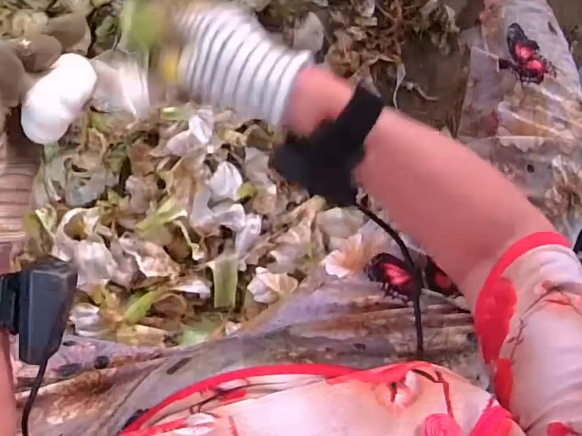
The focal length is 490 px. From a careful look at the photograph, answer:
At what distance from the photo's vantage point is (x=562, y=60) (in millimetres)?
438

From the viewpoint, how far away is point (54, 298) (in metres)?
0.27

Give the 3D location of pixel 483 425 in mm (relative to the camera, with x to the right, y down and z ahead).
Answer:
(96, 95, 200)

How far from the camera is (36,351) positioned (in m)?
0.27

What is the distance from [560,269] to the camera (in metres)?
0.26

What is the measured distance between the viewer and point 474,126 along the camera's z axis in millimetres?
486

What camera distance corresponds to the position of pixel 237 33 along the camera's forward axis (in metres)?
0.30

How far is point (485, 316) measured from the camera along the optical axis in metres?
0.28

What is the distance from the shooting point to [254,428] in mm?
232

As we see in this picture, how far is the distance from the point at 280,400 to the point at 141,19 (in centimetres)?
27.1

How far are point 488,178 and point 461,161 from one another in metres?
0.02

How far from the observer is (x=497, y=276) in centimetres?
28.1

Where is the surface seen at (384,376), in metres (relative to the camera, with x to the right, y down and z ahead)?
(0.054, 0.084, 0.249)

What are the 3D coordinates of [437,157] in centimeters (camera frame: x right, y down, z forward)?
(9.3, -3.4, 29.1)
